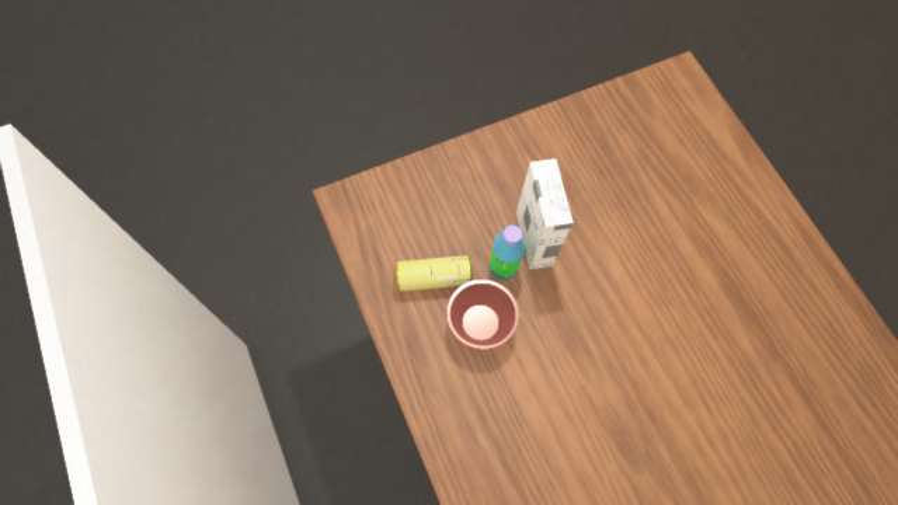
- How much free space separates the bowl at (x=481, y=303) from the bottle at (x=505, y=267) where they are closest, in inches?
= 1.2
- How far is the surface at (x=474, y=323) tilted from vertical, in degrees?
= 90
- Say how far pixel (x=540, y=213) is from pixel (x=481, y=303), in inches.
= 8.4
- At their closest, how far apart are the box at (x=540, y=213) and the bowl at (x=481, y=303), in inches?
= 3.0
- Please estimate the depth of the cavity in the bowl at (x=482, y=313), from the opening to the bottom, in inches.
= 2.1
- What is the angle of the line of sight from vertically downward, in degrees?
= 22
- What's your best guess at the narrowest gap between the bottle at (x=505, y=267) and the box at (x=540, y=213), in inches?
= 0.7
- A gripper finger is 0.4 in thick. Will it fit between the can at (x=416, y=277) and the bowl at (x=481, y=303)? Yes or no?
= yes
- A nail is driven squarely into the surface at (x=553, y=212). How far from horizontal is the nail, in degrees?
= 90
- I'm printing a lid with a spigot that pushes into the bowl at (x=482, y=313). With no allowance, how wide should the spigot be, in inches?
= 4.4
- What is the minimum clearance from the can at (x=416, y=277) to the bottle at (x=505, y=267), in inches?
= 1.4
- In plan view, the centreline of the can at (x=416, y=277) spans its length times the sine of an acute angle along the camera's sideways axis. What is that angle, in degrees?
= 81
